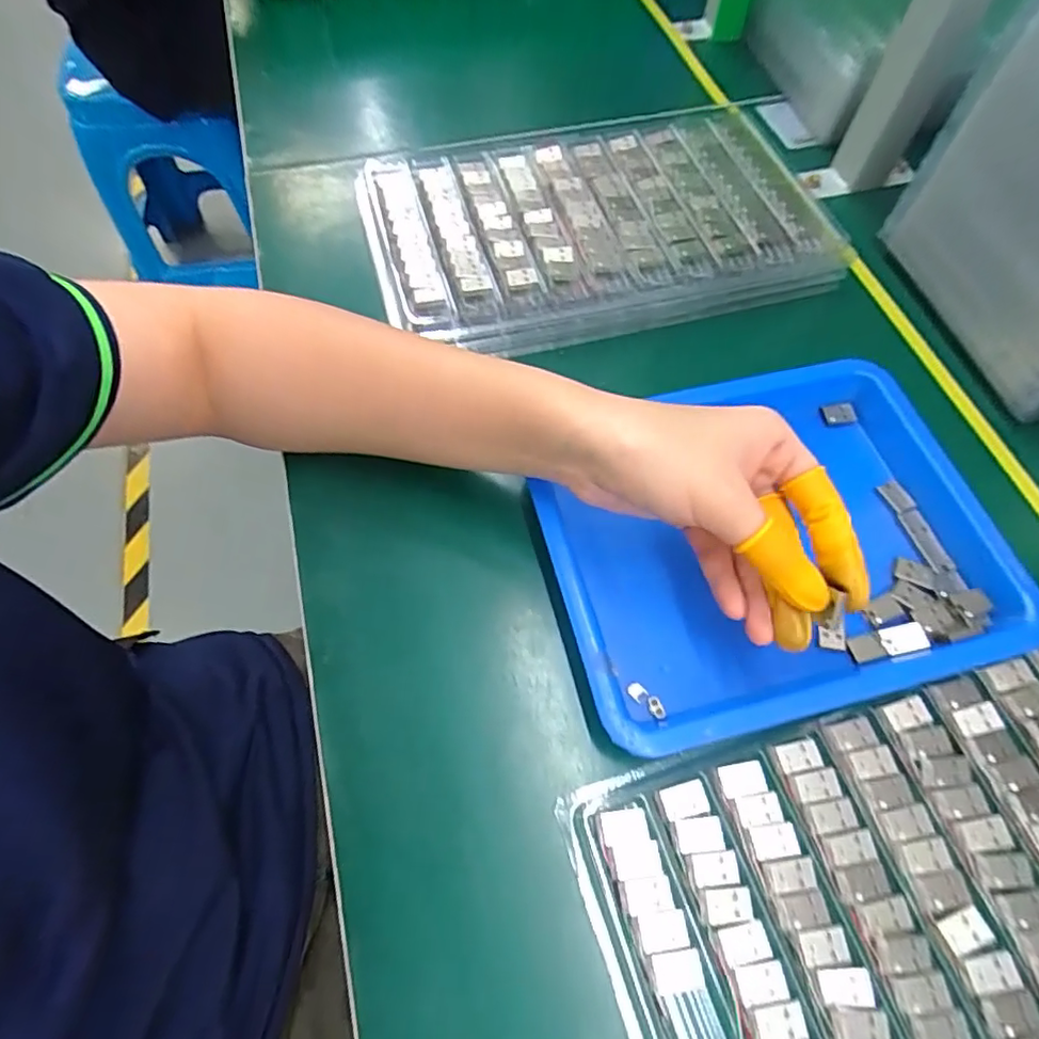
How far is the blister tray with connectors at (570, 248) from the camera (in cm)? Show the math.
Endpoints: (377, 279), (822, 210)
Actual span ≈ 30.2 cm
Span in pixels = √((822 − 377)² + (279 − 210)²) = 450 px
Focal length ≈ 600 px
Depth = focal length × actual span ÷ span in pixels = 600 × 30.2 ÷ 450 = 40.3 cm
